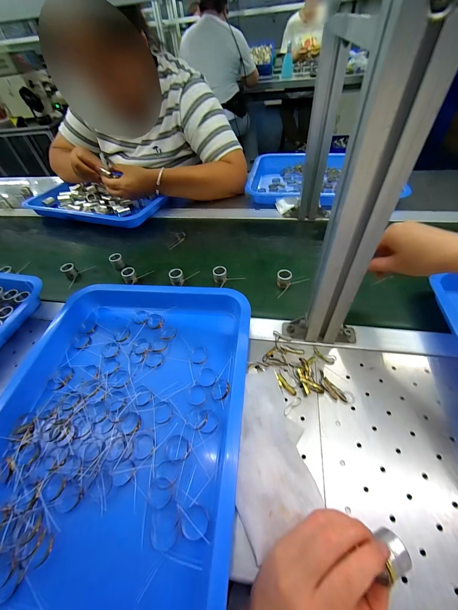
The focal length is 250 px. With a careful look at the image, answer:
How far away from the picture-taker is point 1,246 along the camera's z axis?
22.99 inches

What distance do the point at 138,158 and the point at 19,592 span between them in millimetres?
859

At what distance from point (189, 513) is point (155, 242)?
0.492 m

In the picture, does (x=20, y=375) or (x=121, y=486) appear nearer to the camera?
(x=121, y=486)

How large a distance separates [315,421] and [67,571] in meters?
0.280

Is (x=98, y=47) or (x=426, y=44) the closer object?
(x=426, y=44)

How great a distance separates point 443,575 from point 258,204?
0.653 meters

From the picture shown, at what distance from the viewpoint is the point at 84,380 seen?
1.114 feet

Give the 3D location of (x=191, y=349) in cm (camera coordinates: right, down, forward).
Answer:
(-5.5, 6.4, 36.0)

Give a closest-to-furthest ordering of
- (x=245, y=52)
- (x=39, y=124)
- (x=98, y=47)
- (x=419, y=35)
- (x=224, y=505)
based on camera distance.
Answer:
(x=419, y=35) < (x=224, y=505) < (x=98, y=47) < (x=245, y=52) < (x=39, y=124)

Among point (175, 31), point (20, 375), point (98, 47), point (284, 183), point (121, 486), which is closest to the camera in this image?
point (121, 486)

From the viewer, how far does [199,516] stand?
241 mm

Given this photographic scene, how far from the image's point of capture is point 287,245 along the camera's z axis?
51.5cm

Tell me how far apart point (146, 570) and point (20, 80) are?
2607 mm

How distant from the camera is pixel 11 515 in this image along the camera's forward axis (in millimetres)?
250

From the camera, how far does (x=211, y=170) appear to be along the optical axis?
620mm

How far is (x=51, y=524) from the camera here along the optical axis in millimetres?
241

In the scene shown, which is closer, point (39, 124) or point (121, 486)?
point (121, 486)

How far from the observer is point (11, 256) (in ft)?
1.798

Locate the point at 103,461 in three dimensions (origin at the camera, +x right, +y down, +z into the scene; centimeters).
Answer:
(-14.0, 17.4, 27.6)

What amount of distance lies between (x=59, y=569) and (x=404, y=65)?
18.33 inches

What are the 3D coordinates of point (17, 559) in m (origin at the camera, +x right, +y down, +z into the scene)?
(-0.195, 0.235, 0.228)

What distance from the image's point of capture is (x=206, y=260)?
0.493 m
